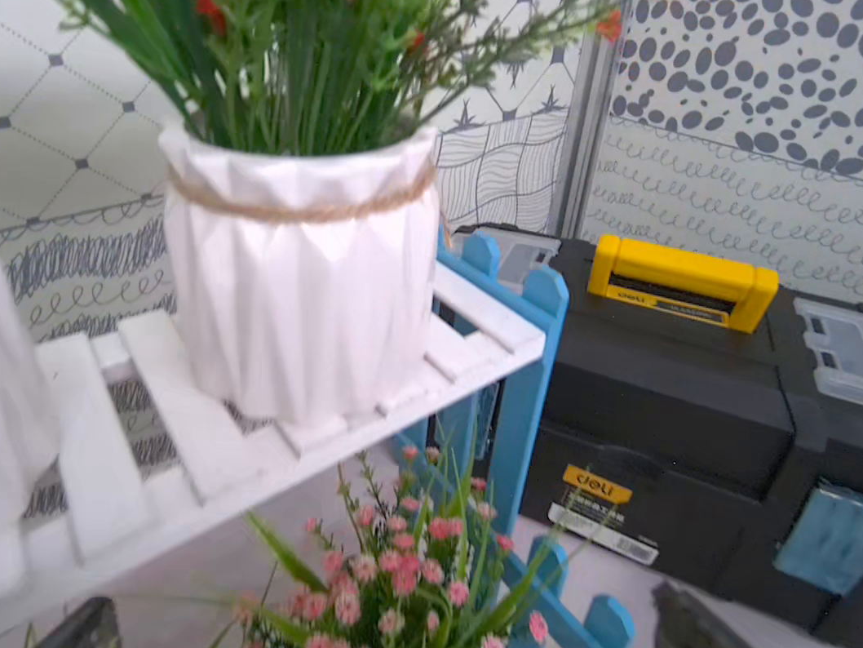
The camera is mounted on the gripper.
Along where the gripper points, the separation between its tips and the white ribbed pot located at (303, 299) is 7.4 cm.
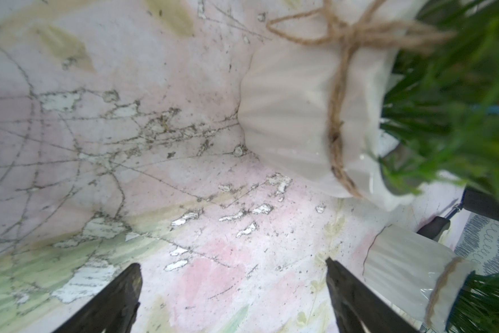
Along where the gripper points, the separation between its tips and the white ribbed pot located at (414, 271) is 8.0 cm.
